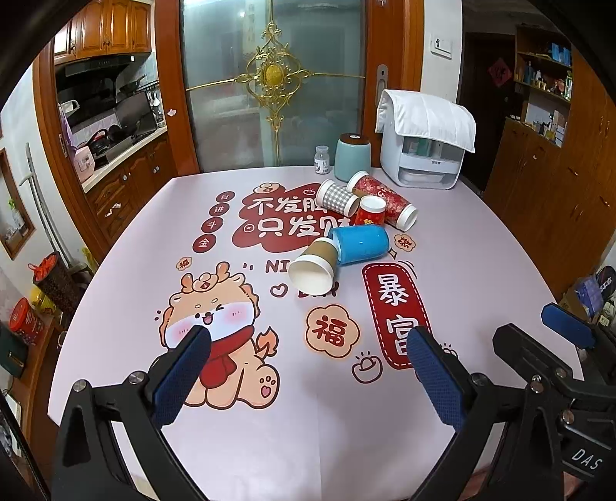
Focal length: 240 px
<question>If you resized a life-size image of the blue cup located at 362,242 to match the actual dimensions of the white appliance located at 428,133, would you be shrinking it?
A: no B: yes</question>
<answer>A</answer>
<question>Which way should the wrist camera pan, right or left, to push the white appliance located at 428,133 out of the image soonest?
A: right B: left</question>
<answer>B</answer>
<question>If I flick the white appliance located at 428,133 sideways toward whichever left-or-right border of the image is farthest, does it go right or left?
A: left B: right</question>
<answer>A</answer>
